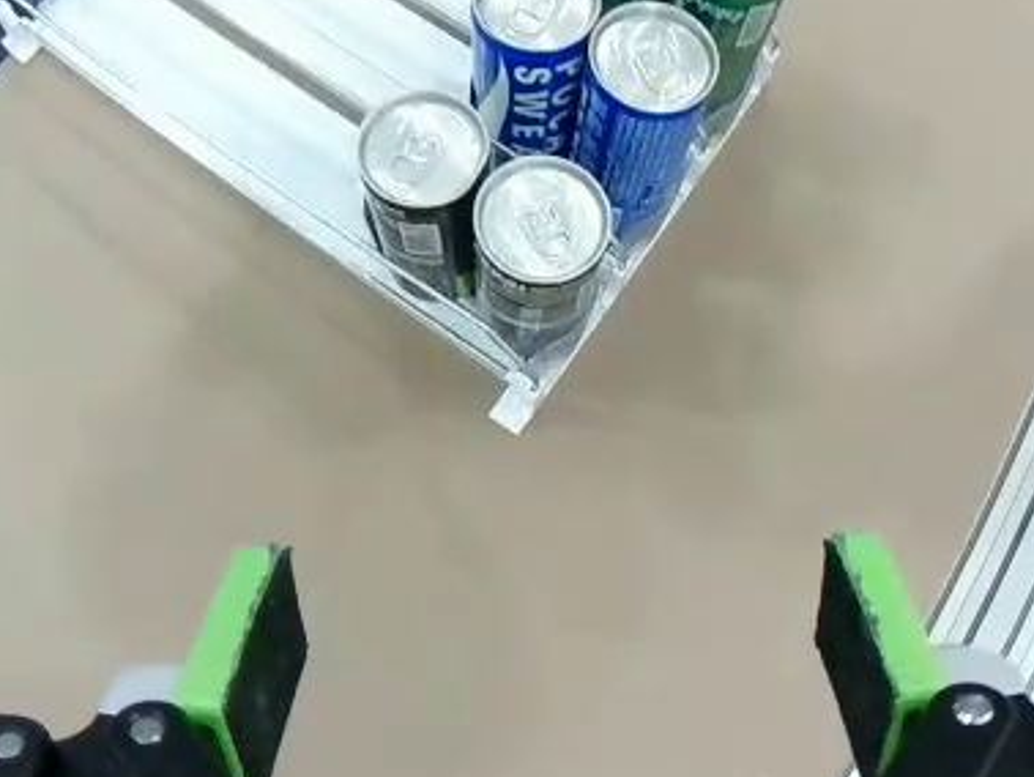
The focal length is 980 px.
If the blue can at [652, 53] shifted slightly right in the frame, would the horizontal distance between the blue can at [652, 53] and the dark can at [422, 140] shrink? No.
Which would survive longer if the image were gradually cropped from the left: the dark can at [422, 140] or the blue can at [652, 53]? The blue can.
